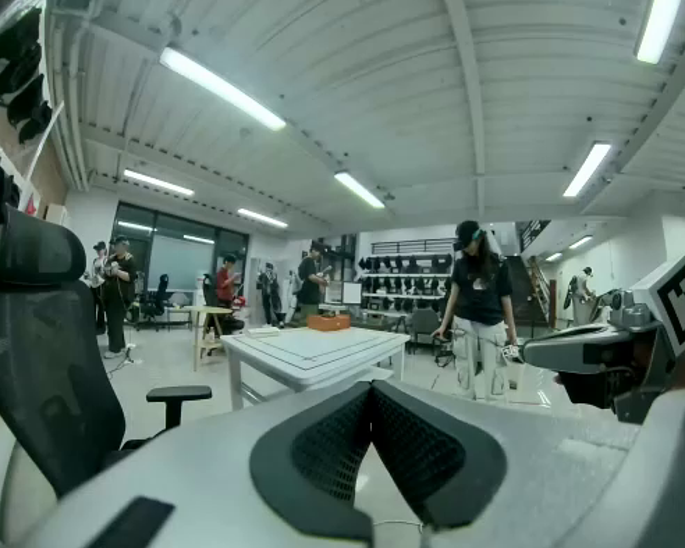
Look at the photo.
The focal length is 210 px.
> Let me know the depth of the point at x=539, y=205. Tell me briefly.
2.99 meters or so.
> Which would the camera see as farther away: the point at x=471, y=128 or the point at x=219, y=315? Tell me briefly.
The point at x=219, y=315 sits farther back.
> Depth-wise, how much farther is the point at x=230, y=274 than the point at x=210, y=149? Tell me briefly.
About 1.07 meters further away.
> Between the point at x=361, y=149 and the point at x=539, y=205, how far is it? Tell me briefly.
Straight line: 3.68 meters.
> Judge whether the point at x=361, y=149 lies more than 1.5 meters away from the camera. Yes or no?
yes
